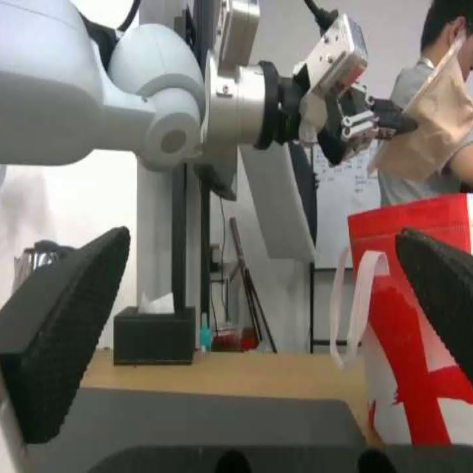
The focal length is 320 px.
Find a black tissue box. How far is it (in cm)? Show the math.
Pixel: (148, 339)
Edges: (113, 336), (195, 336)
Size in the image = 195 - 113 = 82 px
Actual size ~ 20.6 cm
Distance from the camera = focal length * actual size / size in the image = 320 * 20.6 / 82 = 80.4 cm
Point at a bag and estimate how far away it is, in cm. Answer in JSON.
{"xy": [424, 403], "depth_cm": 34.7}
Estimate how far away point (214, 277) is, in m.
2.123
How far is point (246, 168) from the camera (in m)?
2.093
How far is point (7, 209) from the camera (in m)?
0.943
